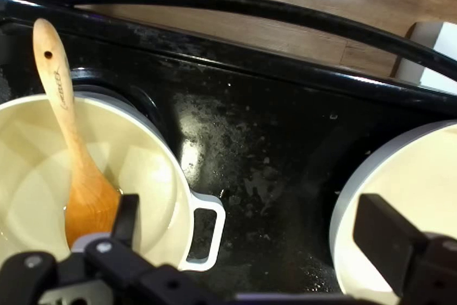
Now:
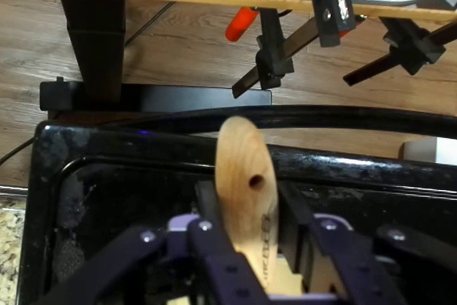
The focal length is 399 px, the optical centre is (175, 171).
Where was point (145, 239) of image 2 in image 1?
on the gripper
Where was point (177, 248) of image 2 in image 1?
on the gripper
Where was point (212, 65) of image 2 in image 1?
out of view
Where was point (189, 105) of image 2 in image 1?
out of view
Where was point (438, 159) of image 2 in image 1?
[436, 45]
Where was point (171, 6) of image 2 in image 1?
out of view
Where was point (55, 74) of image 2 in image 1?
out of view
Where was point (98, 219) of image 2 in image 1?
[16, 61]
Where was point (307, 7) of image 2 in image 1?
out of view
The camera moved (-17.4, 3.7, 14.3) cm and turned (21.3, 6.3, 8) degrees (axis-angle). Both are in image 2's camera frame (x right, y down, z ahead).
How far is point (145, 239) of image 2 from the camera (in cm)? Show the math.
Match in image 1: it moves with the camera, so can't triangulate
Depth ≈ 11.7 cm
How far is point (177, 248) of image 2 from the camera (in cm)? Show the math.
Match in image 1: it moves with the camera, so can't triangulate
Depth ≈ 12.2 cm
